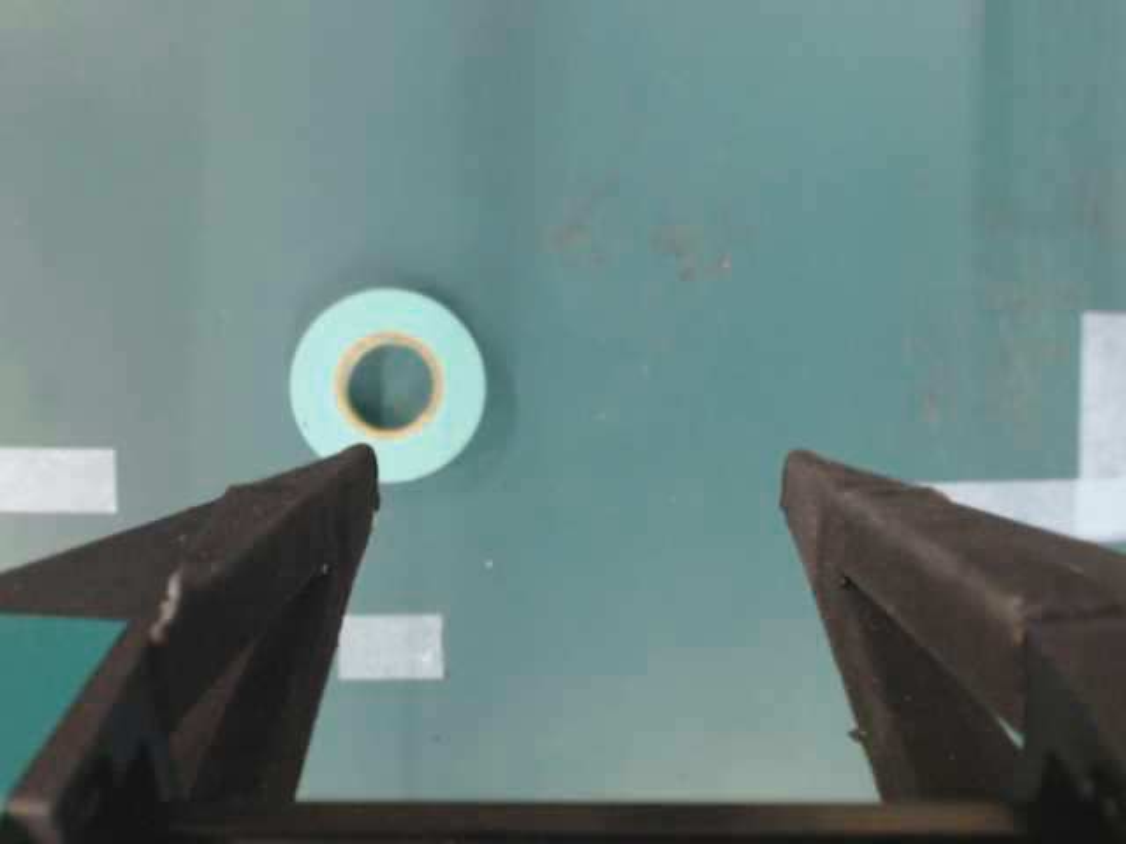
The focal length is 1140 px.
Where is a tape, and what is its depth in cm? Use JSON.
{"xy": [386, 312], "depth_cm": 31.7}
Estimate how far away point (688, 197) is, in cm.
33.1
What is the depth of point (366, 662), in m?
0.326
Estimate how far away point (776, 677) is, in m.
0.328
